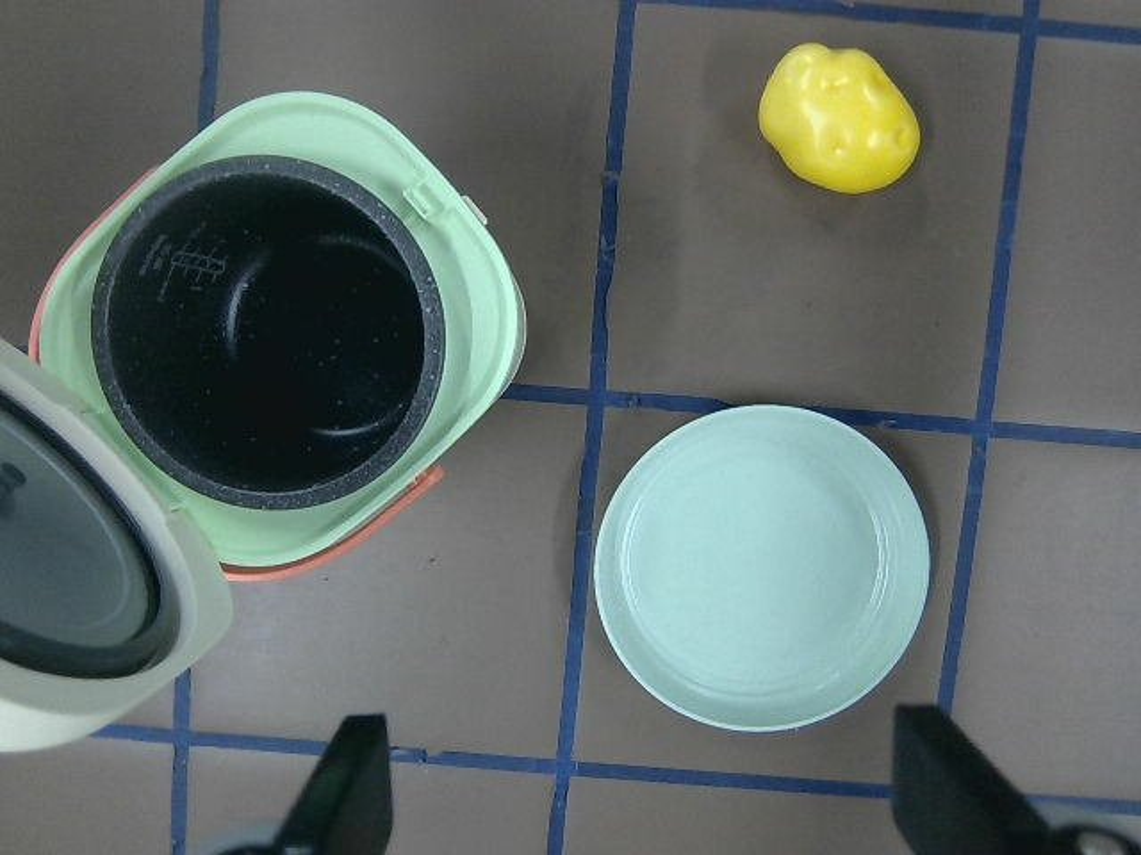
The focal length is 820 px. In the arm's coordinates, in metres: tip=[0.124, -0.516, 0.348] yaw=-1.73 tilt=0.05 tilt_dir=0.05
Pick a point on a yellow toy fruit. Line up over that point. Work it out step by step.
Yellow toy fruit: pixel (840, 118)
Where the gripper would land: (602, 496)
Error right in the picture ≈ 0.130 m
Error up in the picture ≈ 0.211 m
Picture right, in the arm's axes = (cos(yaw), sin(yaw)) = (cos(-1.73), sin(-1.73)) = (-0.159, -0.987)
Picture up, in the arm's axes = (-sin(yaw), cos(yaw)) = (0.987, -0.159)
Move = error right · picture right + error up · picture up = 0.130 · (-0.159, -0.987) + 0.211 · (0.987, -0.159) = (0.188, -0.162) m
New position = tip + move = (0.124, -0.516) + (0.188, -0.162) = (0.312, -0.678) m
Length of the move = √(0.188² + (-0.162)²) = 0.248 m
Already lined up (within 0.02 m)? 0.248 ≥ 0.02, so no
